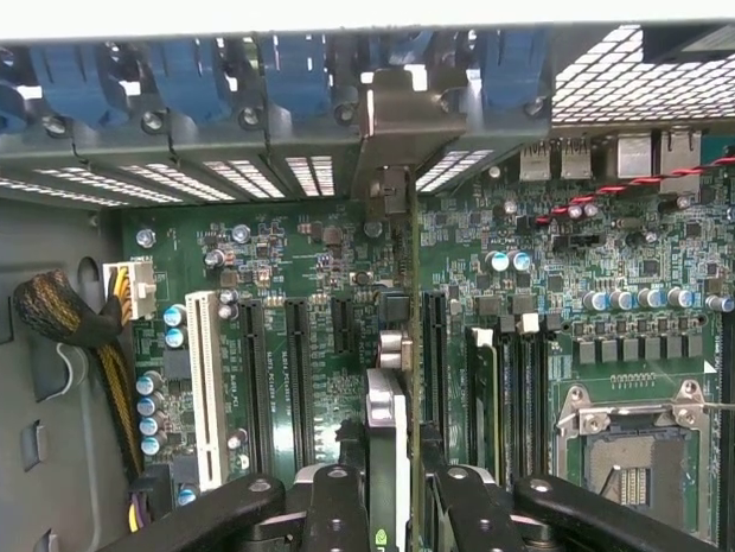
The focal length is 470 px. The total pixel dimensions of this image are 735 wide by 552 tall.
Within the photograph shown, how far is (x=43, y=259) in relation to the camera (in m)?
0.159

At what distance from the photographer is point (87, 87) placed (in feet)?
0.280

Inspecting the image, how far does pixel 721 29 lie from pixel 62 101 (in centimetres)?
11.3

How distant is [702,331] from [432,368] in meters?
0.132

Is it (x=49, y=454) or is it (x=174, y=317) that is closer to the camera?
(x=49, y=454)

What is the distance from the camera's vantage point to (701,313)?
222mm

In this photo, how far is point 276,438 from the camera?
213mm

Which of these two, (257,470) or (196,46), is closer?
(196,46)

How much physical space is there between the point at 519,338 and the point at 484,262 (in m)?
0.038

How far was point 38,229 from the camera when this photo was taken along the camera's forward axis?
0.158 meters

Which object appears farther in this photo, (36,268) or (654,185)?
(654,185)

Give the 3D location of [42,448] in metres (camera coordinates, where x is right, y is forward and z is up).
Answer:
(-0.110, 0.154, -0.058)

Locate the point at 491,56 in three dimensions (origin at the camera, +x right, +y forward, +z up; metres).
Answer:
(0.024, 0.089, 0.042)

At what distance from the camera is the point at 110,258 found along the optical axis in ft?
0.667

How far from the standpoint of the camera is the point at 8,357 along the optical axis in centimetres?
14.2

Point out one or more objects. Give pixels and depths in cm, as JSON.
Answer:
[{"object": "thin green gpu card", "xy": [388, 432], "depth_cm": 12.9}, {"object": "silver metal end bracket", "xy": [395, 135], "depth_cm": 10.2}]

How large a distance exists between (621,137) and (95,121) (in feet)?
0.602

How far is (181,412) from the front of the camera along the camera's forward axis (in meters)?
0.210
